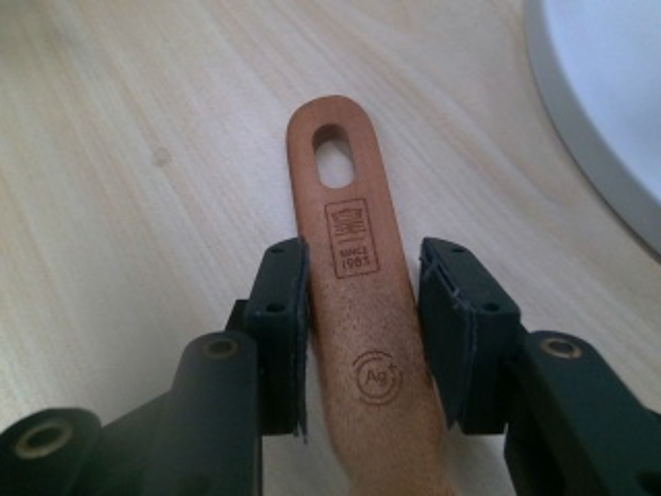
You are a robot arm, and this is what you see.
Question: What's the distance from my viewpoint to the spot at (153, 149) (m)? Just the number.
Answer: 0.133

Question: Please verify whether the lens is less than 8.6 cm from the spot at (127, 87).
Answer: no

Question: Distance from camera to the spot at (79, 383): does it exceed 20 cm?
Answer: no

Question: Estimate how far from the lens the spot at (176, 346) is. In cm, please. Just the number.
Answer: 11.3

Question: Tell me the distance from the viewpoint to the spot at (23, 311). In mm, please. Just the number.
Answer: 118

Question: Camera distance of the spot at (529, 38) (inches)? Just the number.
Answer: 5.4

